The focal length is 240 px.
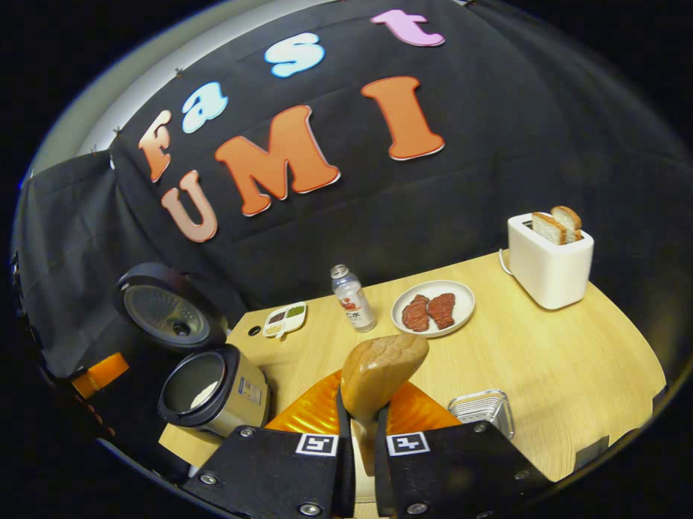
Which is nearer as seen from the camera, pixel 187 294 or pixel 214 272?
pixel 187 294

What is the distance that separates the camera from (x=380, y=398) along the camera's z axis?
8.7cm

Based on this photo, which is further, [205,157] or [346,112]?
[205,157]

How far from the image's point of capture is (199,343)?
1.305ft

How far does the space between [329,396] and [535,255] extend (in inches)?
18.85

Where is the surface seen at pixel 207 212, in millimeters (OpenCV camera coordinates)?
(-526, -202, 779)

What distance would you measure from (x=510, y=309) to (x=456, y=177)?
1.413ft

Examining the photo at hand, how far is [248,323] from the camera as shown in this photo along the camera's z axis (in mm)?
862

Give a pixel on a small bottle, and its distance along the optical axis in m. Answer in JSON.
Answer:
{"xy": [352, 298], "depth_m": 0.521}

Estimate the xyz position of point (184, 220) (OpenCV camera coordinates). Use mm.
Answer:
(-670, -183, 811)

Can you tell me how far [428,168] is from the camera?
23.53 inches

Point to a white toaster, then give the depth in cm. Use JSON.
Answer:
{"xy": [549, 263], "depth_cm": 31.9}

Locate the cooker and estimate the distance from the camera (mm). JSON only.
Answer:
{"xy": [213, 393], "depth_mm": 288}

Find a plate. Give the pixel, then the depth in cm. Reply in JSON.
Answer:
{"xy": [433, 309], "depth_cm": 52.1}

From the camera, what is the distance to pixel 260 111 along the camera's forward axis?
572 millimetres

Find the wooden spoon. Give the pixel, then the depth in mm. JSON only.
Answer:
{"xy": [380, 370], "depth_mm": 84}

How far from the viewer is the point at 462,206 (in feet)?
2.065

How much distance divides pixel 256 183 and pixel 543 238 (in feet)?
2.610

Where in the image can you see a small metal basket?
[483, 409]

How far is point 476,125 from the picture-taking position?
0.504 metres

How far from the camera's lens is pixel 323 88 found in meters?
0.522

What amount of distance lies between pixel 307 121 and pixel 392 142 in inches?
10.18
